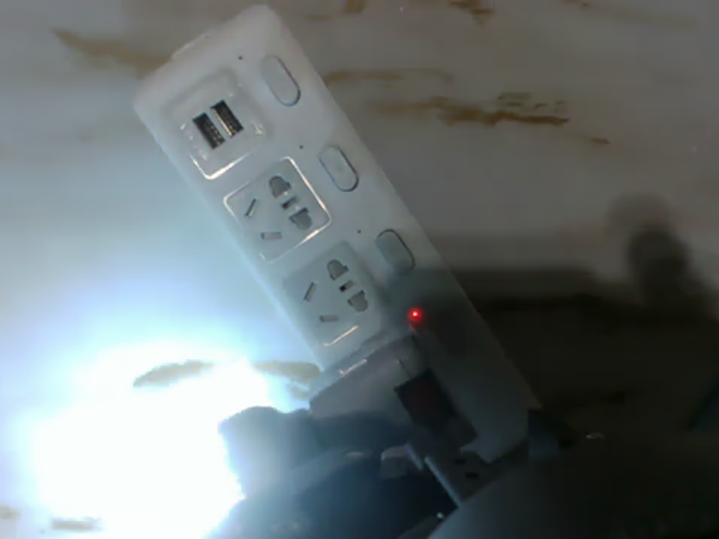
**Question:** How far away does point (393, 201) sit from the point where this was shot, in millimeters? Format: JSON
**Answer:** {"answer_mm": 281}

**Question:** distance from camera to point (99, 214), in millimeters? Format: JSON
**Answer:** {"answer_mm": 305}

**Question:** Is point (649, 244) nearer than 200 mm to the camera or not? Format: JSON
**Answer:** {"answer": false}

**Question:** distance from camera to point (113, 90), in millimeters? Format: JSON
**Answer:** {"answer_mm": 301}

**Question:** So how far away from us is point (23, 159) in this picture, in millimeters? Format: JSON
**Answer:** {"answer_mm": 301}

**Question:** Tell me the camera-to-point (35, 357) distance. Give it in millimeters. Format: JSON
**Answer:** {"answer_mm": 307}

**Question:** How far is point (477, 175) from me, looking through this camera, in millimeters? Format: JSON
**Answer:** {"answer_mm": 314}

